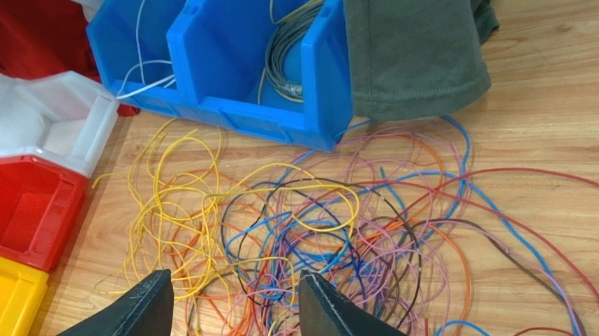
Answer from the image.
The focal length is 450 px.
Question: Is the blue two-part bin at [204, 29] located on the left relative to the gripper in this image? Return a boolean.
Answer: True

Question: Along the gripper's pointing direction, would the blue two-part bin lie beyond a 13cm advance? Return a boolean.
Answer: True

